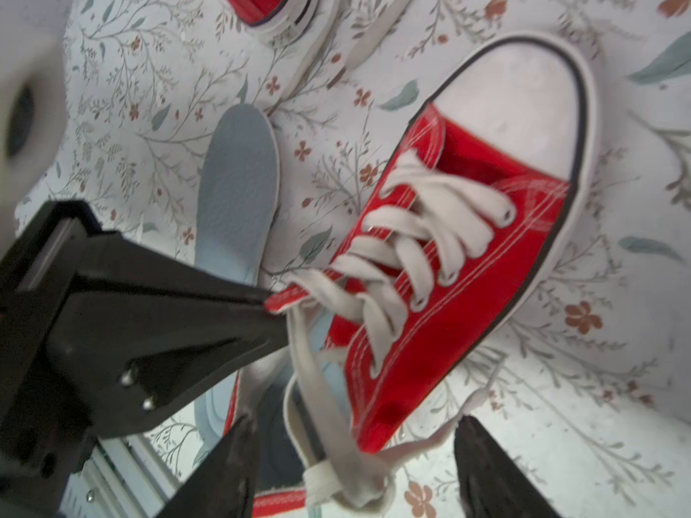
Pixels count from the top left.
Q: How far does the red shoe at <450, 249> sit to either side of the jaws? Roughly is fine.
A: 0.03 metres right
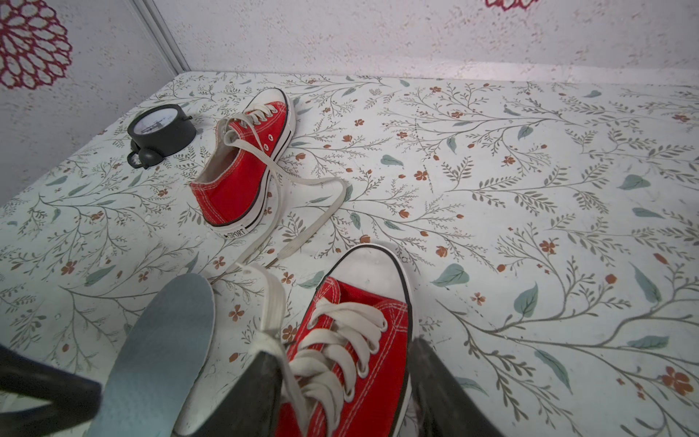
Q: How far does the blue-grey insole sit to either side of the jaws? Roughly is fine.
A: 0.16 metres left
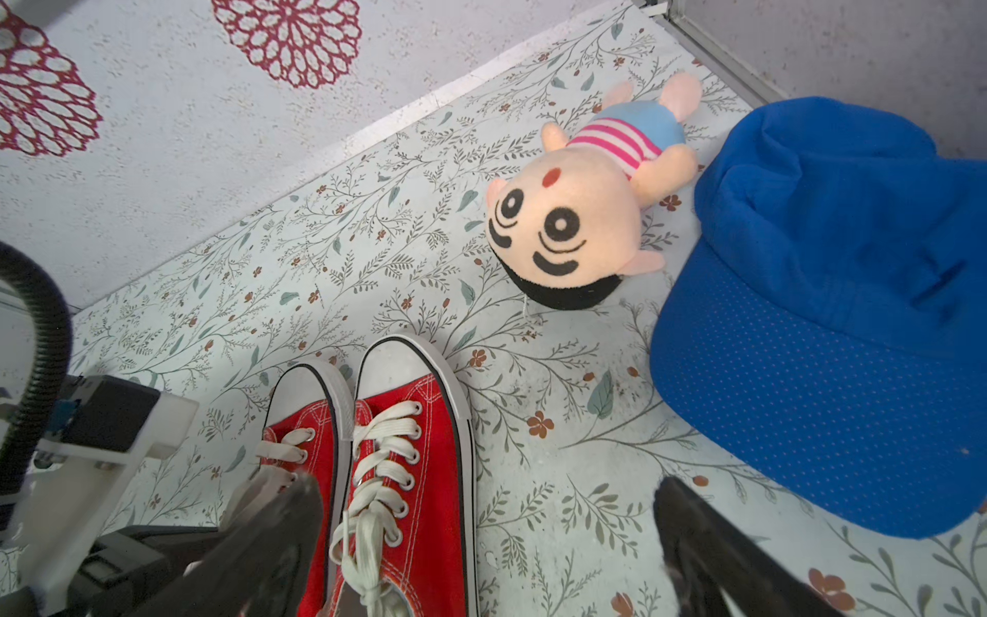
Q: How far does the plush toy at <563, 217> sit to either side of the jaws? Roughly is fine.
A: 0.05 metres right
